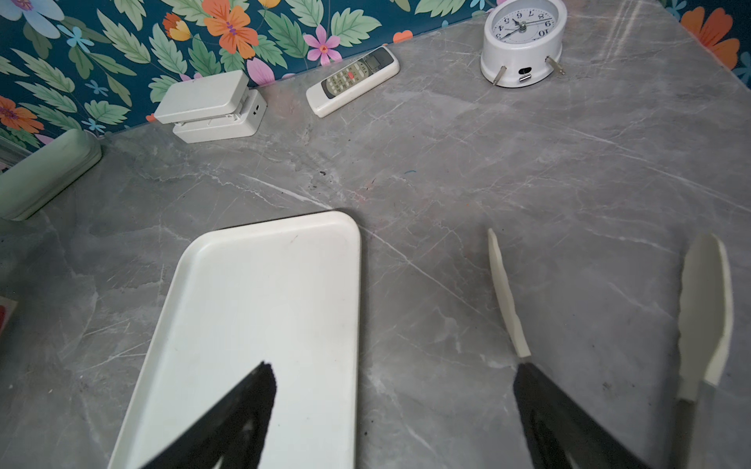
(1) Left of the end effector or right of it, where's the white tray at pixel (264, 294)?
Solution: left
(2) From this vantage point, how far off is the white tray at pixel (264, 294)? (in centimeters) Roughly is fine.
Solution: 27 centimetres
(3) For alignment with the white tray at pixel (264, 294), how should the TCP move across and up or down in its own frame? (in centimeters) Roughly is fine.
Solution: 13 centimetres to the left, 9 centimetres down
